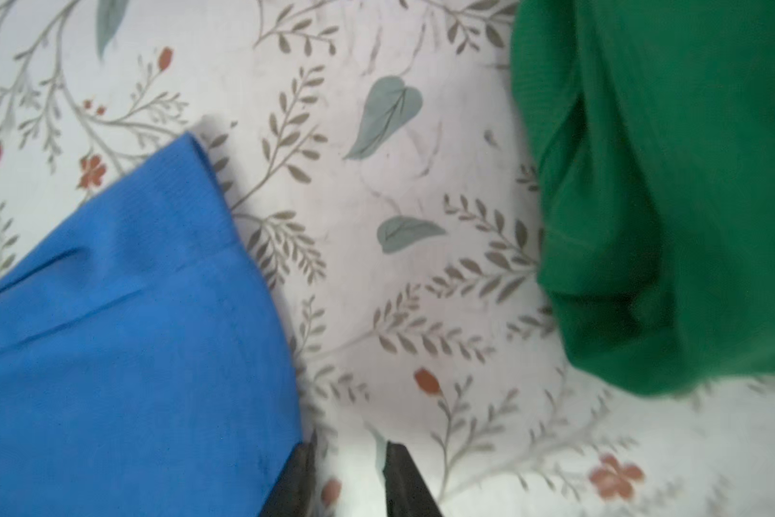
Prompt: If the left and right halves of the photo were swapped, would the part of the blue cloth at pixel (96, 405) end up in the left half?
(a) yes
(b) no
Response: (b) no

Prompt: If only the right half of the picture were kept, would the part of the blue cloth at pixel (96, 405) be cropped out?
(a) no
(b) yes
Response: (b) yes

